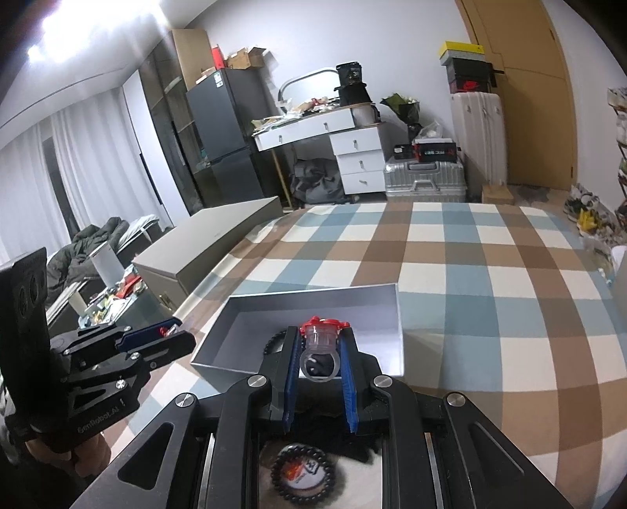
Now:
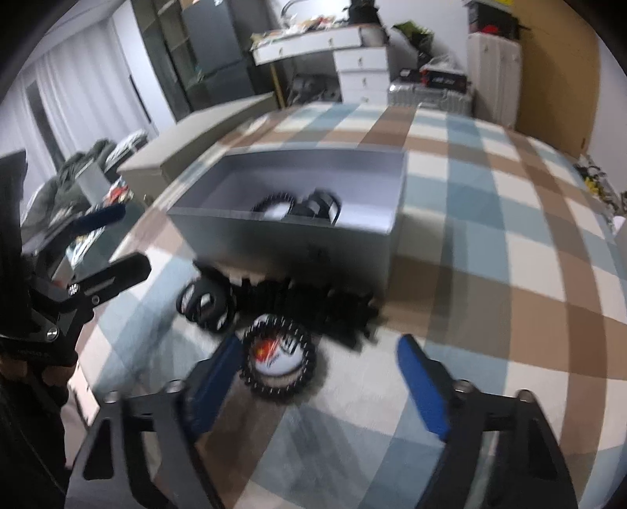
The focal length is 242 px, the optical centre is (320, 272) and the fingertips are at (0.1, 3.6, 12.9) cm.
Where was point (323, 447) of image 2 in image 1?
out of view
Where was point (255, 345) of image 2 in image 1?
[284, 468]
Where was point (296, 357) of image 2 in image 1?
[319, 476]
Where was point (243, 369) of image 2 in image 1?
[276, 484]
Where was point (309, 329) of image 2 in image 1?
[328, 452]
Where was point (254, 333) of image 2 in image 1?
[283, 458]
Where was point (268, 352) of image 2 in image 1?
[295, 473]
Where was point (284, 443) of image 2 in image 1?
out of view
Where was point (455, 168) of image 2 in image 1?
[453, 274]
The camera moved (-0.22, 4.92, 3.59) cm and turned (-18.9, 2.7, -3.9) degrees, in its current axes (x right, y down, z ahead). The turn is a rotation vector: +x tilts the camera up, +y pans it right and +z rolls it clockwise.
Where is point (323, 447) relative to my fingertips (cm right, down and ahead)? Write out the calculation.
Match in image 1: out of view, so can't triangulate
Depth by eye ~ 11.0 cm
Right of the camera ~ 0.2 cm
Down from the camera ~ 9.9 cm
From the fingertips = (right, down, depth) - fingertips = (0.2, 9.9, 11.0) - (0.1, 3.6, 12.9) = (0.1, 6.3, -1.9) cm
Between the fingers? no
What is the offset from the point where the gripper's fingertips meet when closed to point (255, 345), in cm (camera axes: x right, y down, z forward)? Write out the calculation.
Match in image 1: (284, 468)
Lens distortion: too large to triangulate
Depth by eye ~ 14.7 cm
Right of the camera ~ -4.2 cm
Down from the camera ~ 4.8 cm
From the fingertips = (right, down, depth) - fingertips = (-4.2, 4.8, 14.7) - (0.1, 3.6, 12.9) = (-4.3, 1.2, 1.8) cm
Between the fingers? maybe
